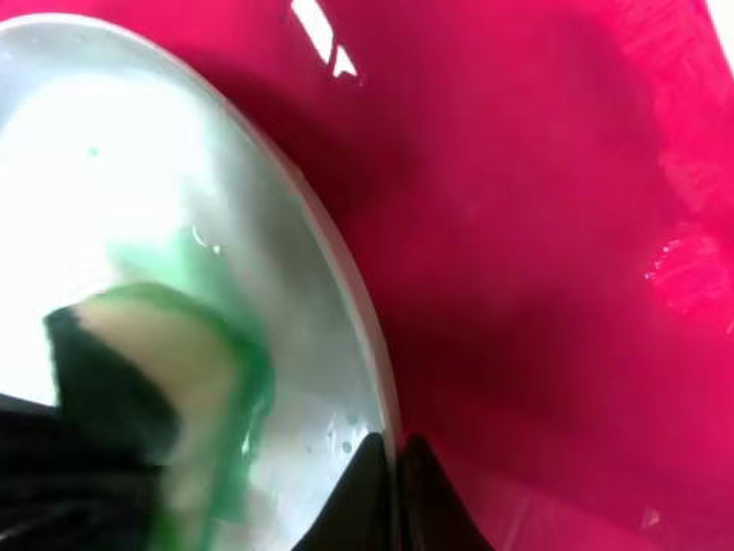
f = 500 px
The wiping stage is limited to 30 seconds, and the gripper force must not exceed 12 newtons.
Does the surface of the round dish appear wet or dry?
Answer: The surface of the dish appears wet.
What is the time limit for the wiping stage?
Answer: The time limit for the wiping stage is 30 seconds.
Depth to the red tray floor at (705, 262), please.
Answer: 7.6 cm
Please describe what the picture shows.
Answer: The picture shows a gripper at the rim of a wet, whitish round dish above a glossy pinkish-red surface, with a blurred green and beige object over the dish.
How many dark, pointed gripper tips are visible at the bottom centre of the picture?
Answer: Two dark gripper tips are visible there.
